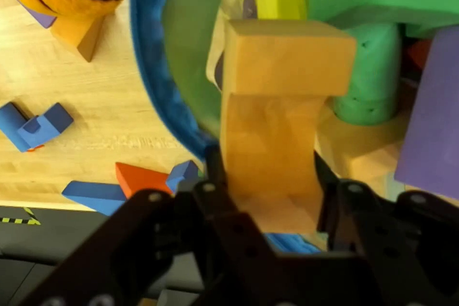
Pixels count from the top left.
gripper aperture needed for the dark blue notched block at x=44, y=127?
about 38 mm
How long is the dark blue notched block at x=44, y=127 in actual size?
about 81 mm
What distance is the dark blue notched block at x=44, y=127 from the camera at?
about 518 mm
